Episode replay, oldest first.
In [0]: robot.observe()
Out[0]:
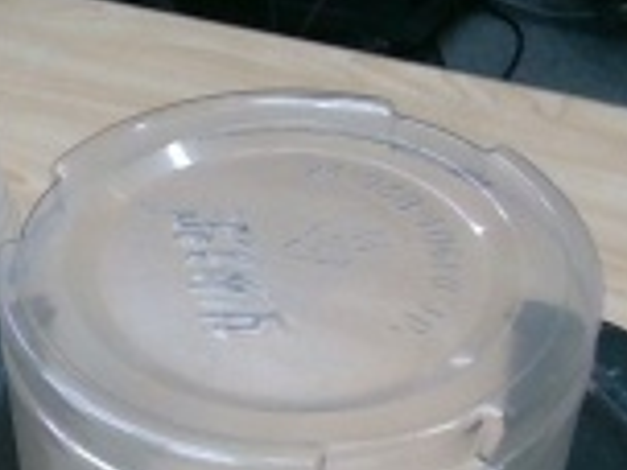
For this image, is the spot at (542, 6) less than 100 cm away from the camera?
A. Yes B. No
B.
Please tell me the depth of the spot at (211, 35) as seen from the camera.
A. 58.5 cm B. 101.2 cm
A.
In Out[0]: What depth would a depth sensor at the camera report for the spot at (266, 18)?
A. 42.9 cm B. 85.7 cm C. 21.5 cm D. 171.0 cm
D.
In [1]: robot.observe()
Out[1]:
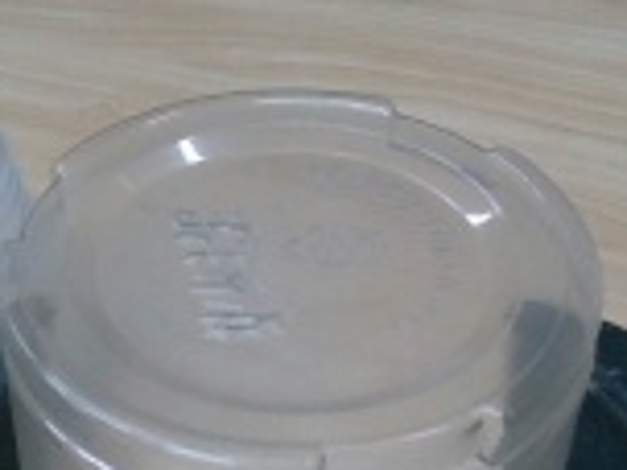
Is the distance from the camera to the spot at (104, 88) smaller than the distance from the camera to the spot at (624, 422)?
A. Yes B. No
B.
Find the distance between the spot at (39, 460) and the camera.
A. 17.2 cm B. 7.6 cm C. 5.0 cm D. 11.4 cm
B.
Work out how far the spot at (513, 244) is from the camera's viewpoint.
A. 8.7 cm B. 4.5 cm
A.
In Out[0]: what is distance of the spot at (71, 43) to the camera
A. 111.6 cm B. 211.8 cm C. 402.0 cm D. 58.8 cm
D.
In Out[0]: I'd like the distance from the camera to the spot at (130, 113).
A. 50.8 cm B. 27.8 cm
A.
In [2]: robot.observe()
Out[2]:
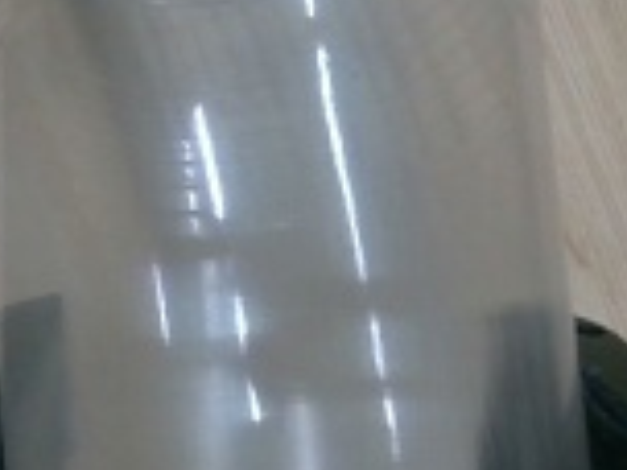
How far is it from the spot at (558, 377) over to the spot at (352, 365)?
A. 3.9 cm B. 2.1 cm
B.
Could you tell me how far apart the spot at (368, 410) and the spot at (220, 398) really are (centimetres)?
1.2 cm
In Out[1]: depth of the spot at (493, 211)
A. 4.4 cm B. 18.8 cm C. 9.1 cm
C.
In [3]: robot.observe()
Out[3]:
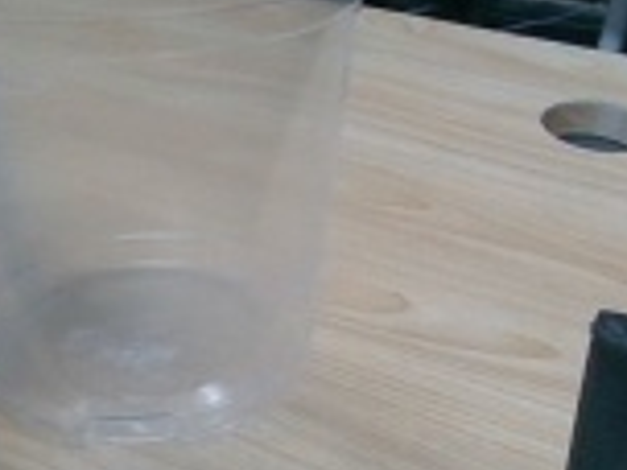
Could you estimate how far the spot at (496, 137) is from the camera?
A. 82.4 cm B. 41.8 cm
B.
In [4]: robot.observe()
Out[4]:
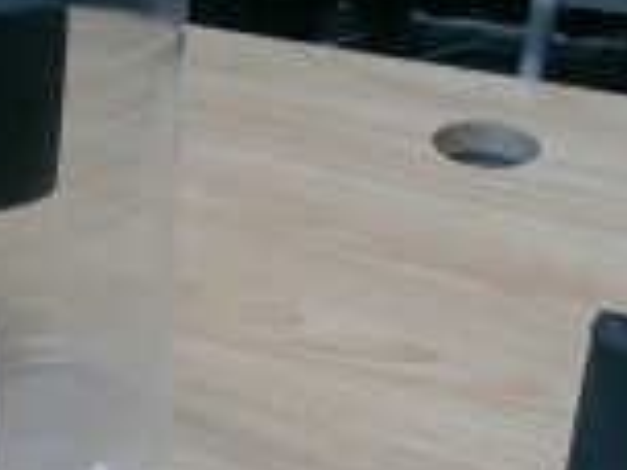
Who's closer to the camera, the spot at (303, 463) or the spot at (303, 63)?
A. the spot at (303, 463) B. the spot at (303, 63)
A.
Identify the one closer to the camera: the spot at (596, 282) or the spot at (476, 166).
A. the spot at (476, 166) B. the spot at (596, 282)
B.
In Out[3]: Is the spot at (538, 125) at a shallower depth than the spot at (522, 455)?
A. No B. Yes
A.
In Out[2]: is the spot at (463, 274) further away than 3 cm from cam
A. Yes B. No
A.
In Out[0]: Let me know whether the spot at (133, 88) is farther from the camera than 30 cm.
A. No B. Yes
B.
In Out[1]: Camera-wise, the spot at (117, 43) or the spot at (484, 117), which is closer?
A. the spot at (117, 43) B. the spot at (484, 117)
B.
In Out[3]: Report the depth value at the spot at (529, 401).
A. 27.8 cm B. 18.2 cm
A.
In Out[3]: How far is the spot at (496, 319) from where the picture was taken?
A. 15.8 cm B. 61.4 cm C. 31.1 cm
C.
